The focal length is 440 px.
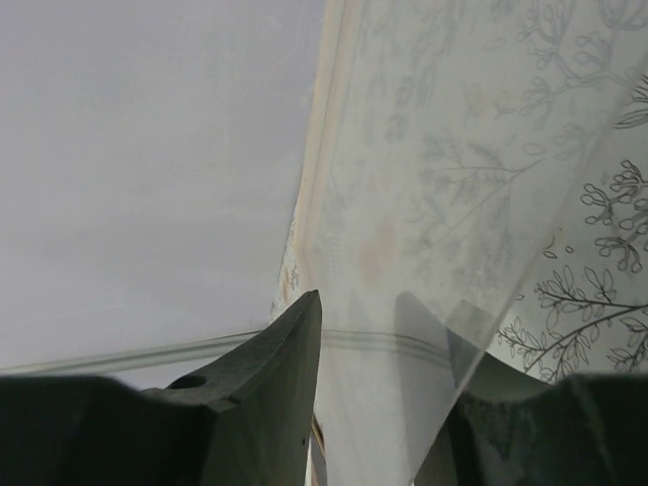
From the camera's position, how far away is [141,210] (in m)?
0.505

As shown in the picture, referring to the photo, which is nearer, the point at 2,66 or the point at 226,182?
the point at 2,66

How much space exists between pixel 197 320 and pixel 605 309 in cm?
75.9

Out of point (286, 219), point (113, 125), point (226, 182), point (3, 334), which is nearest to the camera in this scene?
point (113, 125)

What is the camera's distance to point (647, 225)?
0.110m

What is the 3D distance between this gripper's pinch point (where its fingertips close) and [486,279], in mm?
67

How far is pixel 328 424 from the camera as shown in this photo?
1.577ft

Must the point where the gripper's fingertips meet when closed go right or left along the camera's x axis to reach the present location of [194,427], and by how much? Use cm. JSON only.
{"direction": "left", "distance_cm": 2.5}

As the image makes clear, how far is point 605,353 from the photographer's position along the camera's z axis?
0.125m

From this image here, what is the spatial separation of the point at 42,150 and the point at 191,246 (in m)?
0.220

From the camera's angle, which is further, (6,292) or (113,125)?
(6,292)

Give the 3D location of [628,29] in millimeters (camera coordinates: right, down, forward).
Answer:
(82, -58, 111)

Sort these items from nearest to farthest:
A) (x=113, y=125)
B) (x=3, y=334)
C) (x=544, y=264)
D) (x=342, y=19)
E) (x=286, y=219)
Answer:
(x=544, y=264)
(x=342, y=19)
(x=113, y=125)
(x=286, y=219)
(x=3, y=334)

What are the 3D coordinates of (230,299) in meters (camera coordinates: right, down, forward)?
(-0.157, 0.096, 0.758)

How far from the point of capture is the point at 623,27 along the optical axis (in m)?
0.112

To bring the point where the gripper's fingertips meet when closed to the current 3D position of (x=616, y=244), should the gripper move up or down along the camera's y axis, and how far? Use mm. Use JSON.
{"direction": "up", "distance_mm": 20}

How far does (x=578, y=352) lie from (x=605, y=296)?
2.3 cm

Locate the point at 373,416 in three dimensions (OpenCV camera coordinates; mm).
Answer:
(38, 134, 333)

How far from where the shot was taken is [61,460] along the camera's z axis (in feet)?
0.102

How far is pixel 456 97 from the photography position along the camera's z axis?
19.3 cm

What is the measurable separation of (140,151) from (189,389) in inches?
15.92

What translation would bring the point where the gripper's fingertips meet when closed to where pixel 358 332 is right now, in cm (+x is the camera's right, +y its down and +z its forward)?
(1.7, 5.3, 20.5)

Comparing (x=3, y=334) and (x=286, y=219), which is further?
(x=3, y=334)

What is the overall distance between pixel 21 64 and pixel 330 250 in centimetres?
27.5

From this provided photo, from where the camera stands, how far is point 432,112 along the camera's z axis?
0.701ft

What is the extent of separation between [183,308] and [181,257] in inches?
6.62

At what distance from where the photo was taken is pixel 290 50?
365 mm
